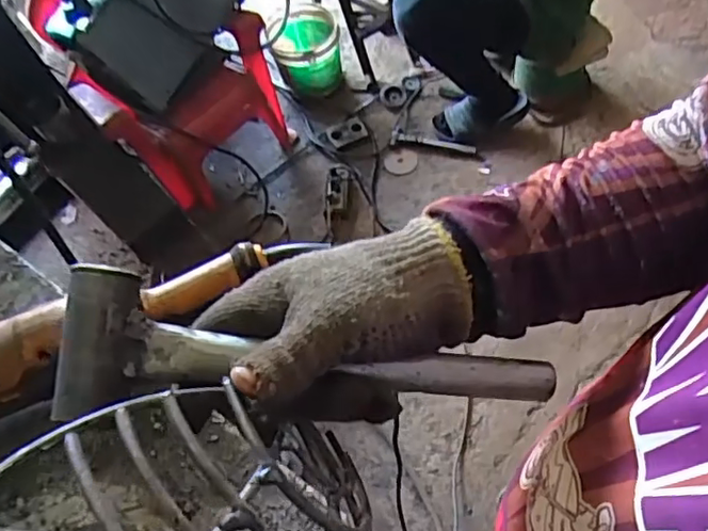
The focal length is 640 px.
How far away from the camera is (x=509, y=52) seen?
162.5 centimetres

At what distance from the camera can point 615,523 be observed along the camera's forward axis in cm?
26.5

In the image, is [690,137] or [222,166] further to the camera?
[222,166]

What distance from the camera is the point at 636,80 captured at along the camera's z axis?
1.735 meters

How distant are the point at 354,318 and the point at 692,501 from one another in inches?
6.33

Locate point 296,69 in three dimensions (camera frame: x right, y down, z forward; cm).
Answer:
(-13.9, -51.0, 181.2)

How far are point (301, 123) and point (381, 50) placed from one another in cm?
31.6

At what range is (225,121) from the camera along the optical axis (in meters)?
1.743

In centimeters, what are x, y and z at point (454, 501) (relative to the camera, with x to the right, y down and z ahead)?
(20.8, 48.6, 126.1)

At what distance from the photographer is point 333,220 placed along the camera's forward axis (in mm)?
1711

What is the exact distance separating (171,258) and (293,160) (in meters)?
0.414

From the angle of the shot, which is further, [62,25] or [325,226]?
[325,226]

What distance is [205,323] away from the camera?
0.327m

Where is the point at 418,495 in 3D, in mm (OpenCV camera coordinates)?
(135, 476, 1278)

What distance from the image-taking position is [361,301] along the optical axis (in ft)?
0.976

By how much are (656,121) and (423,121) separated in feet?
4.999

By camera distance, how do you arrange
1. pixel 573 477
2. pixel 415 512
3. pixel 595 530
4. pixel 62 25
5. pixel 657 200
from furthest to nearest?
1. pixel 62 25
2. pixel 415 512
3. pixel 657 200
4. pixel 573 477
5. pixel 595 530

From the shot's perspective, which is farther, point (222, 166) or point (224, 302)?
point (222, 166)

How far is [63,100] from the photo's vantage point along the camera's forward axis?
1.558 meters

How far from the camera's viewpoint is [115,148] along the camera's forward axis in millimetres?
1646

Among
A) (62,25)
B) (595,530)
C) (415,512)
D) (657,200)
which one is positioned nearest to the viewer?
(595,530)

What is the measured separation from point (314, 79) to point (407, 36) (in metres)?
0.448

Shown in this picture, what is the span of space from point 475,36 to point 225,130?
667 mm
